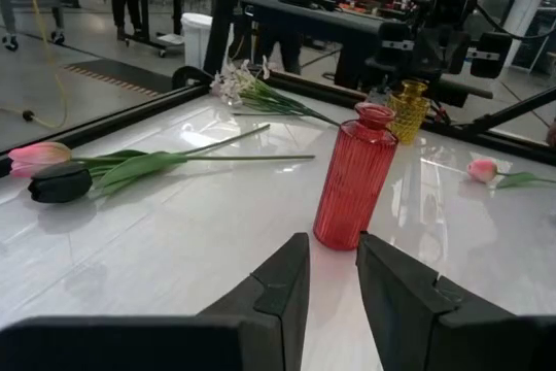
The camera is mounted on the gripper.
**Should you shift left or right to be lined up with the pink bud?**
left

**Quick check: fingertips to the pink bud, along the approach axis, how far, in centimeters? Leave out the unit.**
19.2

